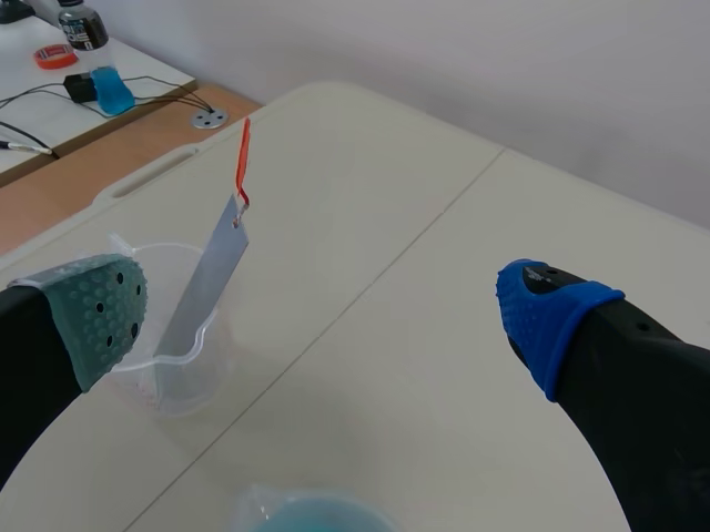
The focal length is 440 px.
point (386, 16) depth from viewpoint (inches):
24.5
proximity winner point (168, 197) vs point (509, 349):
point (509, 349)
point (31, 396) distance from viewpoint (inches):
3.1
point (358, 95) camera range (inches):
21.7
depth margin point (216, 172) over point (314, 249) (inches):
2.5
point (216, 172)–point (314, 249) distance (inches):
6.0
